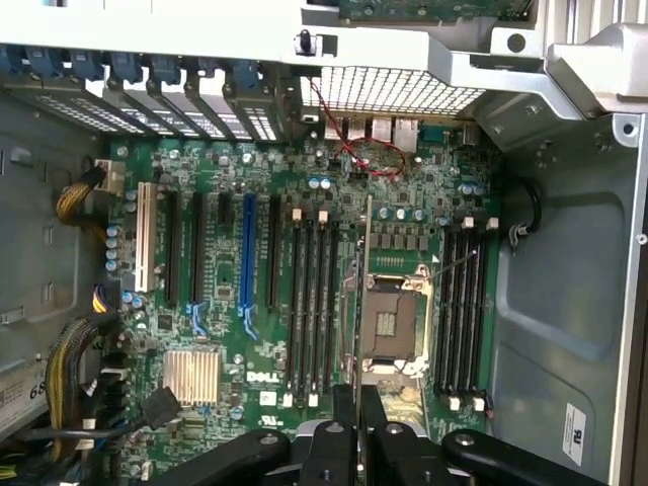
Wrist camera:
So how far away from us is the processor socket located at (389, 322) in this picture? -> The processor socket located at (389, 322) sits about 33.2 cm away.
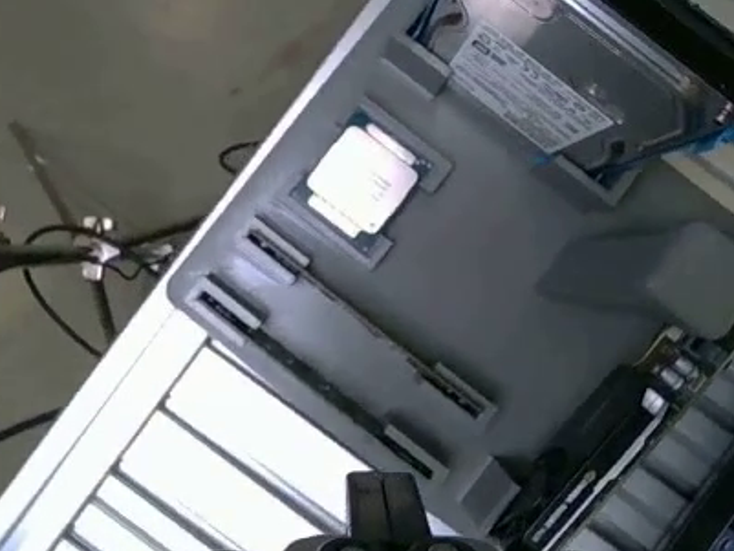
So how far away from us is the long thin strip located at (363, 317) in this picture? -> The long thin strip located at (363, 317) sits about 35.4 cm away.
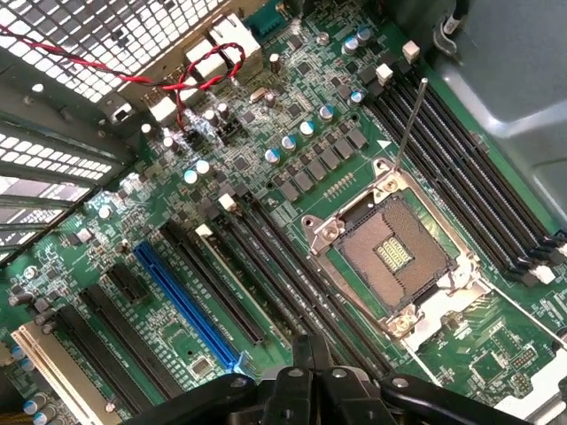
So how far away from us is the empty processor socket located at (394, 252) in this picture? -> The empty processor socket located at (394, 252) sits about 21.3 cm away.
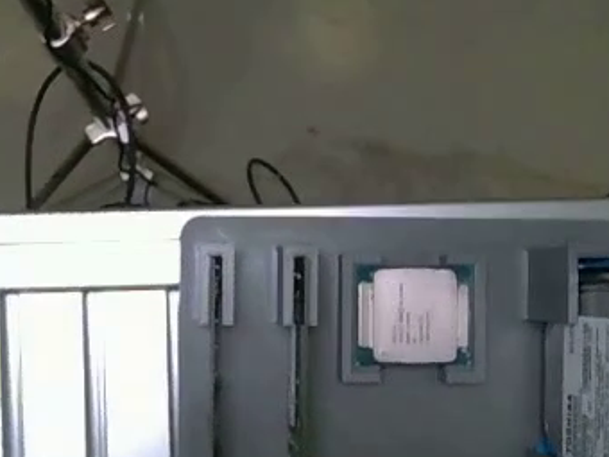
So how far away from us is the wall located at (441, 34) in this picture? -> The wall located at (441, 34) sits about 130.1 cm away.
